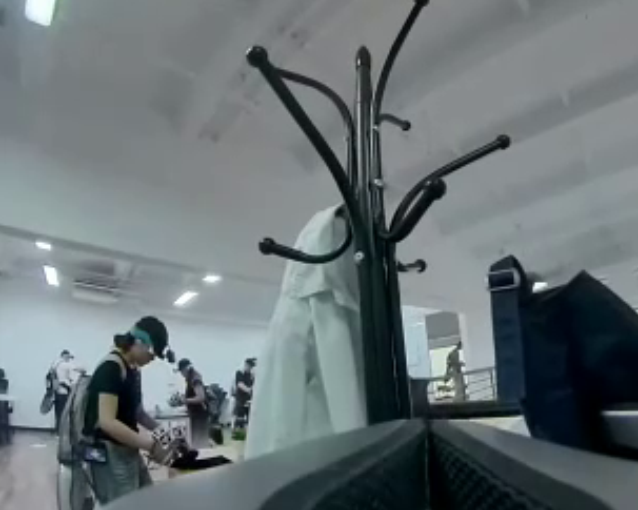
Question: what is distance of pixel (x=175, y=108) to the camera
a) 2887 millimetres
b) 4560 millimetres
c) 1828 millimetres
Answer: a

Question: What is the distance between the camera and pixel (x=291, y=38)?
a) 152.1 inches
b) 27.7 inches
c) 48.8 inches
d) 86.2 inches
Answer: d

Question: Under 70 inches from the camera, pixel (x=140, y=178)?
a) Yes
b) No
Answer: b

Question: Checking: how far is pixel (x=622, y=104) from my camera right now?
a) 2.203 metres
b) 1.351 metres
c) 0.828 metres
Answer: a

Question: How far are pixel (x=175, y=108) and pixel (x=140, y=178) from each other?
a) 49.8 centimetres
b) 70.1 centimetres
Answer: b

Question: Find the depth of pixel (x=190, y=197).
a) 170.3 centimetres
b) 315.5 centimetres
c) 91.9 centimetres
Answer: b

